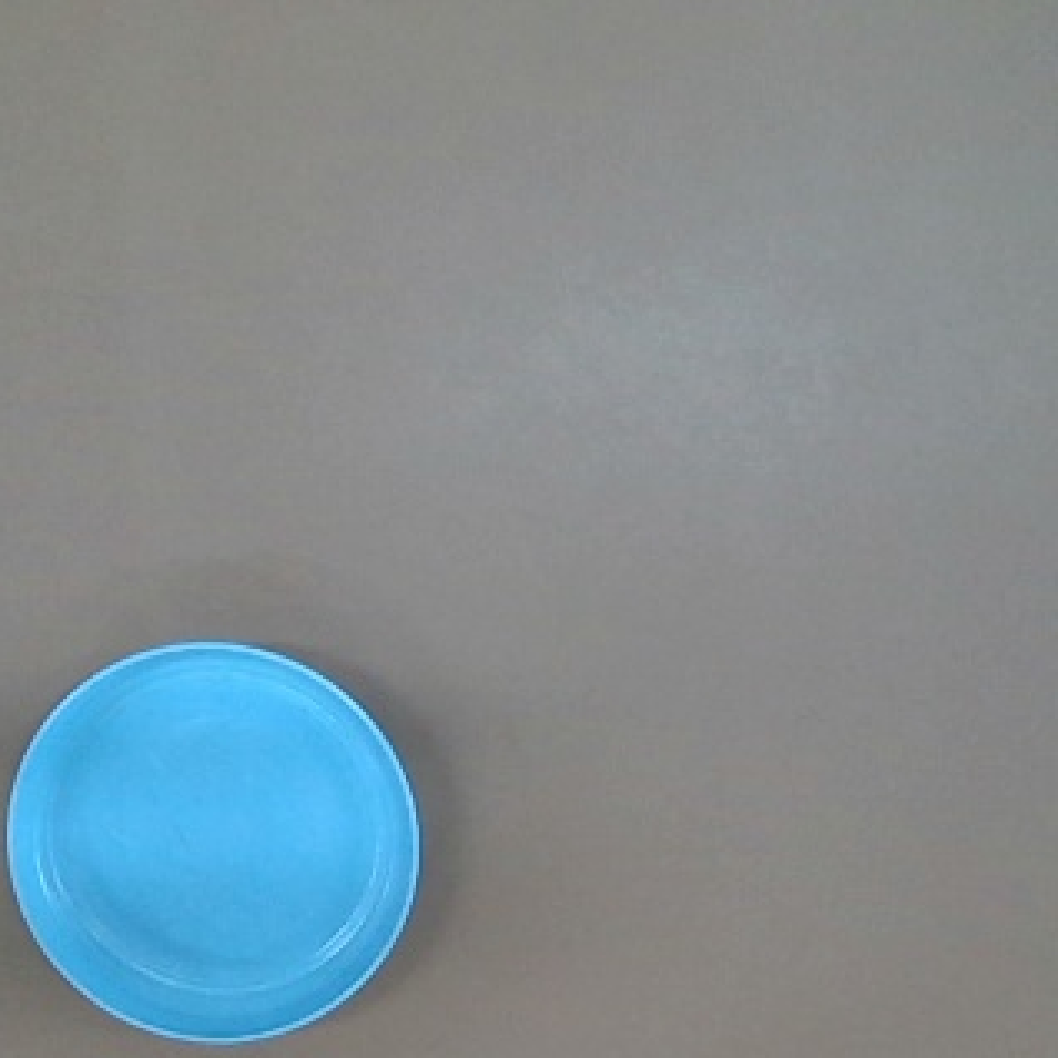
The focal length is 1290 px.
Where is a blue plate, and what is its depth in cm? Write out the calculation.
Location: (214, 810)
Edges: (8, 843), (417, 843)
Size in pixels = 417 − 8 = 409 px
Actual size ≈ 19.7 cm
Distance = focal length × actual size ÷ size in pixels = 1290 × 19.7 ÷ 409 = 62.1 cm
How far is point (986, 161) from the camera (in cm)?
59.0
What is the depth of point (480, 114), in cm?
59.2
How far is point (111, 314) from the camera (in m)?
0.608
